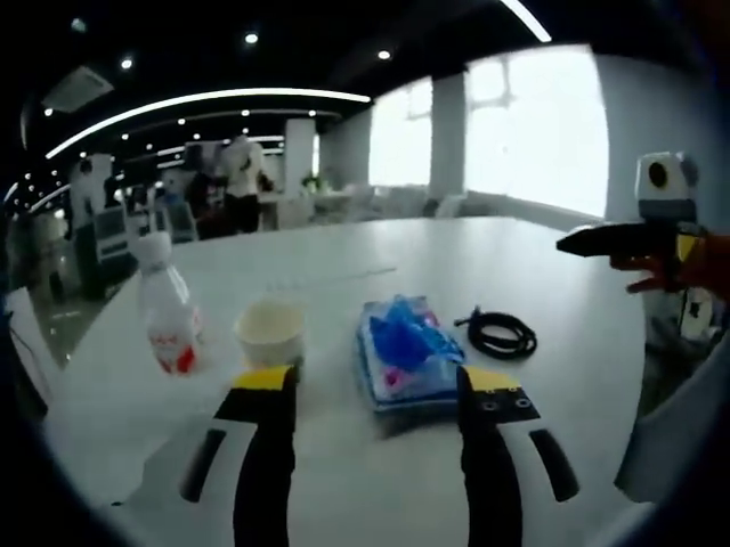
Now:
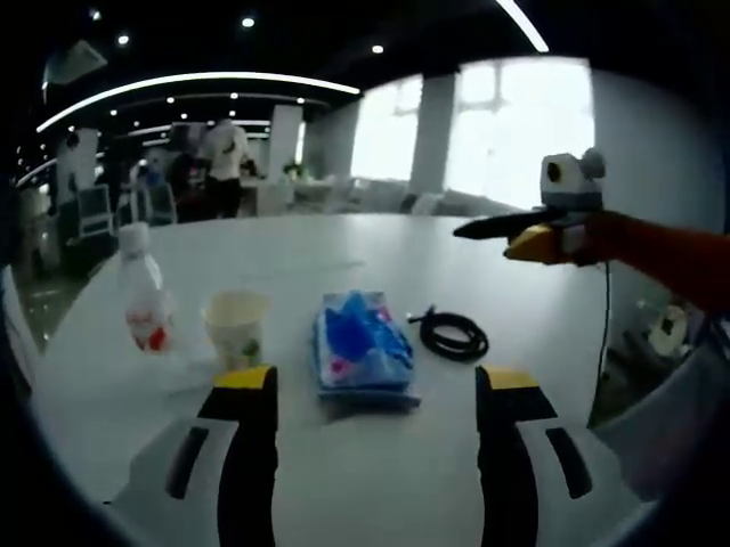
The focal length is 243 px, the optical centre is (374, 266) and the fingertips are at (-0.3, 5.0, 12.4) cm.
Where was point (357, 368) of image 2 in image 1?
[414, 378]
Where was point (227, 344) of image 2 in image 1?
[267, 363]
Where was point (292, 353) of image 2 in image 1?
[337, 368]
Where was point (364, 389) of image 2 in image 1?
[424, 399]
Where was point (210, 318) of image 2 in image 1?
[244, 335]
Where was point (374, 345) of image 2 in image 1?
[432, 352]
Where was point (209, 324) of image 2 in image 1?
[243, 341]
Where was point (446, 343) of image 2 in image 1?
[495, 343]
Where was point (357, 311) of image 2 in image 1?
[404, 317]
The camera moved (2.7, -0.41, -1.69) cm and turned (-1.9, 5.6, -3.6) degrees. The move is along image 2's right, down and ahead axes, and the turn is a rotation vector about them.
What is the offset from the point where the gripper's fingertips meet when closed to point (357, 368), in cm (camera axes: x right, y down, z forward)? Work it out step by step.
In image 1: (414, 378)
Lens distortion: too large to triangulate
Depth ≈ 22.1 cm
Right of the camera ≈ -1.7 cm
Down from the camera ≈ 9.9 cm
Offset = (right, down, depth) − fingertips = (-1.7, 9.9, 22.1) − (-0.3, 5.0, 12.4) = (-1.4, 4.9, 9.7) cm
Is that point where the fingertips would close? no
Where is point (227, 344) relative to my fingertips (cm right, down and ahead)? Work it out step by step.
In image 1: (267, 363)
Lens distortion: too large to triangulate
Depth ≈ 19.4 cm
Right of the camera ≈ -14.2 cm
Down from the camera ≈ 7.5 cm
Offset = (right, down, depth) − fingertips = (-14.2, 7.5, 19.4) − (-0.3, 5.0, 12.4) = (-13.9, 2.5, 7.0) cm
Is that point where the fingertips would close? no
